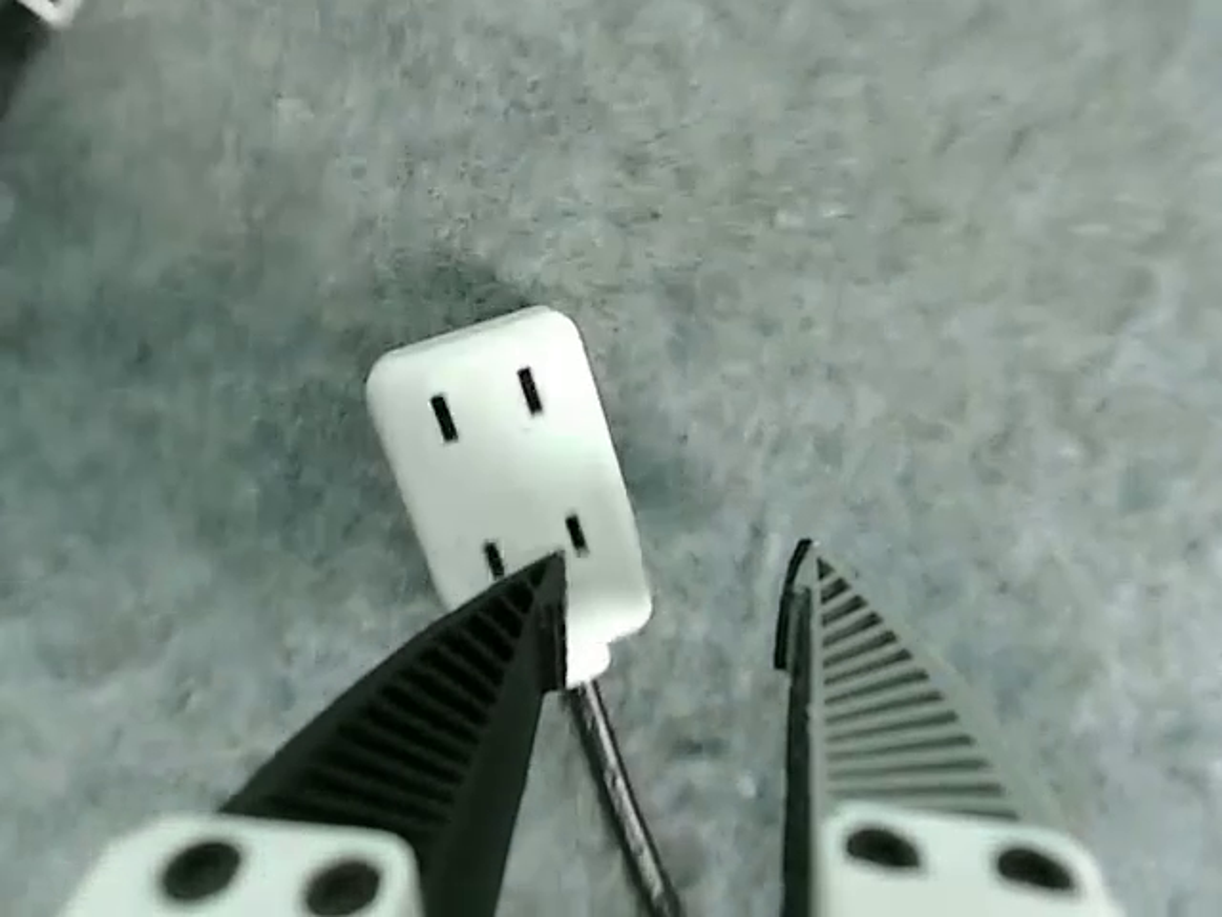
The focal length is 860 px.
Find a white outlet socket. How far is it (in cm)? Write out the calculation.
Location: (508, 469)
Edge pixels: (418, 538), (620, 475)
Apparent span = √((620 - 418)² + (538 - 475)²) = 212 px
Physical span ≈ 3.1 cm
Distance = focal length × physical span / apparent span = 860 × 3.1 / 212 = 12.6 cm
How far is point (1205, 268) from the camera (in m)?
0.149
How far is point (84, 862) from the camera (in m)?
0.135
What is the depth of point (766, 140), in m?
0.140
